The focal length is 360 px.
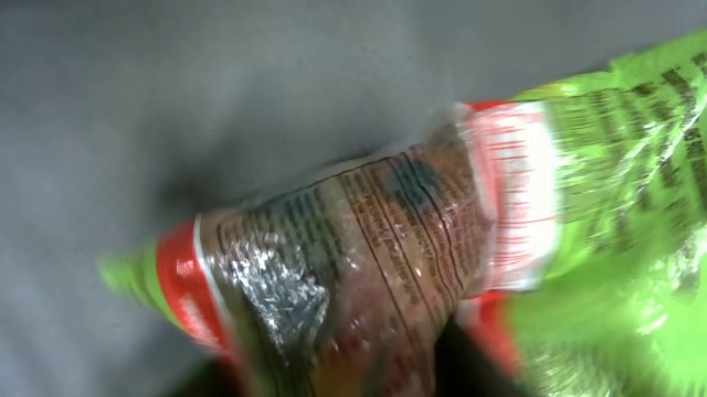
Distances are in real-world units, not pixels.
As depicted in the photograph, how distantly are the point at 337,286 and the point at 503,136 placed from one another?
0.065 m

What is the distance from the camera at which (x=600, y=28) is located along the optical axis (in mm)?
124

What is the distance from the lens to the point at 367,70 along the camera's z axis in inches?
4.47

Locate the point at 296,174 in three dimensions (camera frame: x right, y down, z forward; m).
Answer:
(-0.019, -0.008, 0.117)

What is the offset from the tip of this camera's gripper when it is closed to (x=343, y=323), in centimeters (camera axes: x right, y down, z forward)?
(-0.1, -0.8, -2.2)

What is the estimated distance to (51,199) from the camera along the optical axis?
0.348 feet

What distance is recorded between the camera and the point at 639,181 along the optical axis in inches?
4.43

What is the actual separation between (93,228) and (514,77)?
0.145 meters

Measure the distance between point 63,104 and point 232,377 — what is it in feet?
0.309

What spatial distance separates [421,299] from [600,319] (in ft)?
0.267

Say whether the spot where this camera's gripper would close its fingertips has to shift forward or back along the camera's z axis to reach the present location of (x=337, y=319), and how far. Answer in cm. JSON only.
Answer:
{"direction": "back", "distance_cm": 2.1}

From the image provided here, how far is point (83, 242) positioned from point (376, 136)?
9.8 centimetres

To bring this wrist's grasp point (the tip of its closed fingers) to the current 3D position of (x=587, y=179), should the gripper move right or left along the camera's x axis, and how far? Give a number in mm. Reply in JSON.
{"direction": "right", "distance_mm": 70}

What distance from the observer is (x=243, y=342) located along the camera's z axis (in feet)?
0.234

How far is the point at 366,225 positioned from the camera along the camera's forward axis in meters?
0.079

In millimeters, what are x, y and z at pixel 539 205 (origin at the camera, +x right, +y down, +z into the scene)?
(53, 2, 102)

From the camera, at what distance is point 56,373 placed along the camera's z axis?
11.8cm

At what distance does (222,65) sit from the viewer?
0.349 feet

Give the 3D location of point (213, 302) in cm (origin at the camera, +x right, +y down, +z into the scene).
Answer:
(-2.9, 2.1, 7.4)

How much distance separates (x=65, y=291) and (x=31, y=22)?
0.079 m

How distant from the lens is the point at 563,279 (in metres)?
0.116

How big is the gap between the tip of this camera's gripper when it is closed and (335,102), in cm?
6.8
